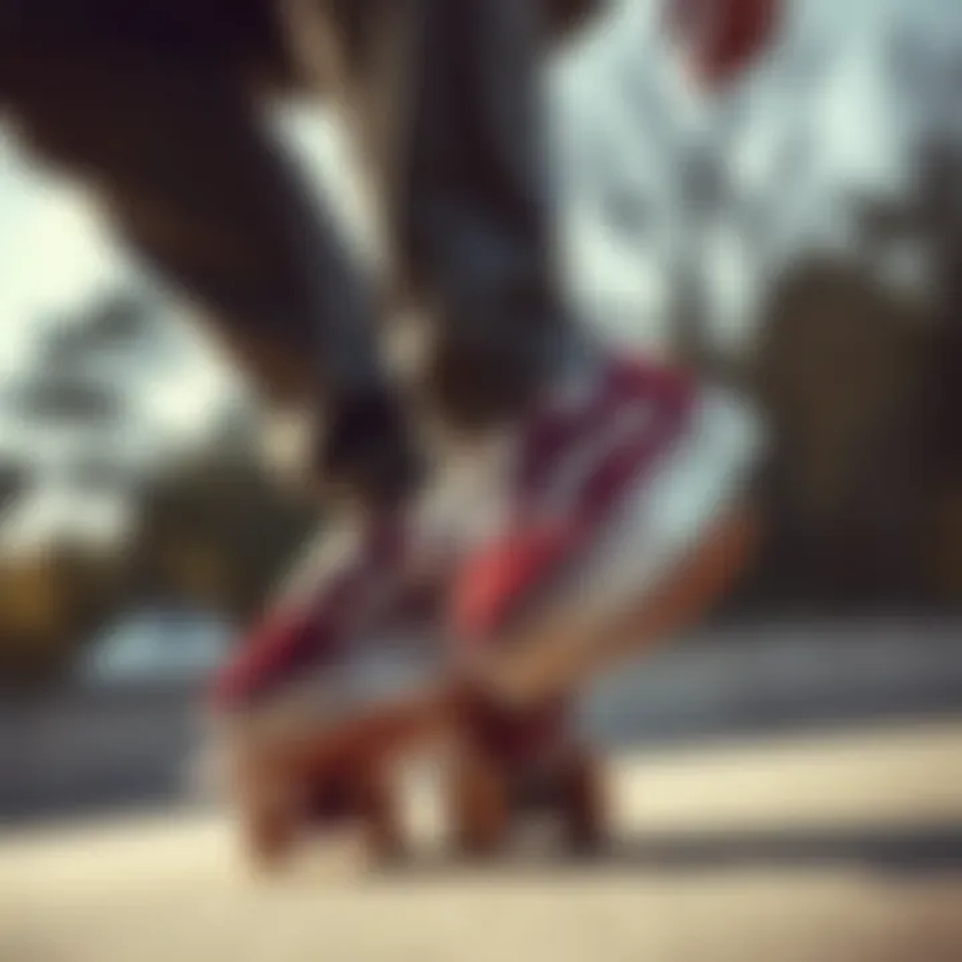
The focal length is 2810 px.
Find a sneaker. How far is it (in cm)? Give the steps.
Position in the image: (601, 500)
Opposite edges: (454, 636), (722, 390)
Apparent span = sqrt((722 - 454)^2 + (636 - 390)^2) = 364 px
Physical span ≈ 26.0 cm
Distance = focal length * physical span / apparent span = 2810 * 26.0 / 364 = 200.7 cm
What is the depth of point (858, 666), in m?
2.022
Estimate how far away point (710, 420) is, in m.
2.034
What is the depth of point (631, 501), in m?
1.999
